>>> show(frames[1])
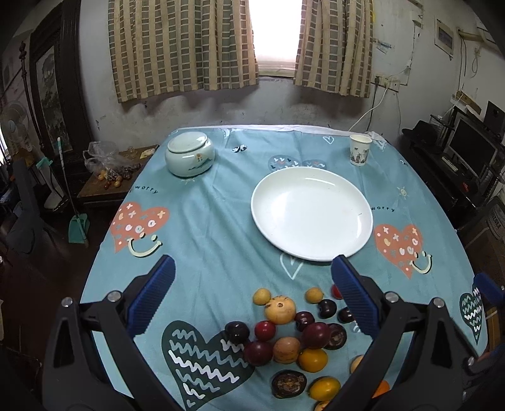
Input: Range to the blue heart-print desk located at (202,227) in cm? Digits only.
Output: 36.5
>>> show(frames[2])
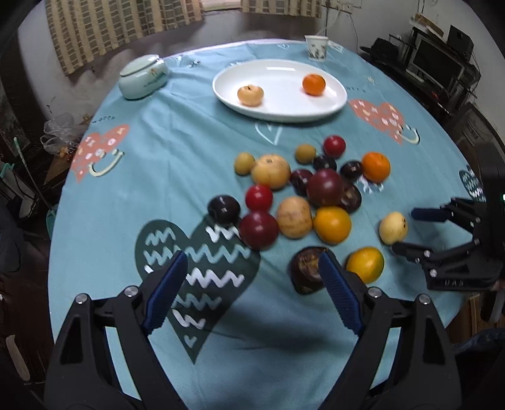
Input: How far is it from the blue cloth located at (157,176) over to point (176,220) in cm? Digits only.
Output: 7.6
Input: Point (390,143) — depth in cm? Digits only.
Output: 27.1
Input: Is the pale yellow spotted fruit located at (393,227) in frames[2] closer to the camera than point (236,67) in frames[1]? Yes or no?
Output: Yes.
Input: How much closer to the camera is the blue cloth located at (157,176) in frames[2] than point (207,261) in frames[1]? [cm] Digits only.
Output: 7.7
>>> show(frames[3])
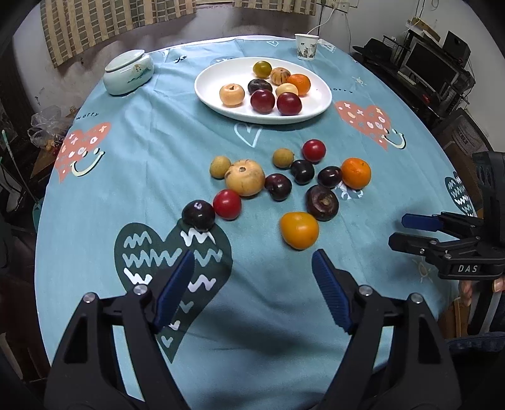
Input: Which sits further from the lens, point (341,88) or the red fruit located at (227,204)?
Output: point (341,88)
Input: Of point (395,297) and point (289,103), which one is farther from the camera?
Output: point (289,103)
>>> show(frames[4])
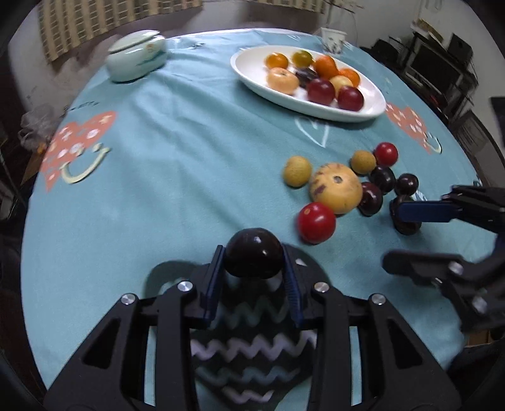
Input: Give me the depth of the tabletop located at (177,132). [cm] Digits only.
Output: 19.0
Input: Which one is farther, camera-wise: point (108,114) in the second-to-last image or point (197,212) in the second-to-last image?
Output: point (108,114) in the second-to-last image
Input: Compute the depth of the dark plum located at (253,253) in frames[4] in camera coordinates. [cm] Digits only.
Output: 10.1
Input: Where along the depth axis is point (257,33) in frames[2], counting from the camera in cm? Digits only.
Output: 82.3
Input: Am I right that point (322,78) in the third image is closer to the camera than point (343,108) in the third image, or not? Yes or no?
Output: No.
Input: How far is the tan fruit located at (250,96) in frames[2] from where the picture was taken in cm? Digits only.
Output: 28.3
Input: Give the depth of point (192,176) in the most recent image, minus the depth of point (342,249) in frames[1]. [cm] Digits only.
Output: -15.6
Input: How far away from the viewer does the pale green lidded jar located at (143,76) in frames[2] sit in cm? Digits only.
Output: 32.0
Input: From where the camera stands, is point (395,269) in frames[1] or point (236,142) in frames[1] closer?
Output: point (395,269) in frames[1]
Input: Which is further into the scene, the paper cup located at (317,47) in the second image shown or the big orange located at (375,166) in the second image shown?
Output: paper cup
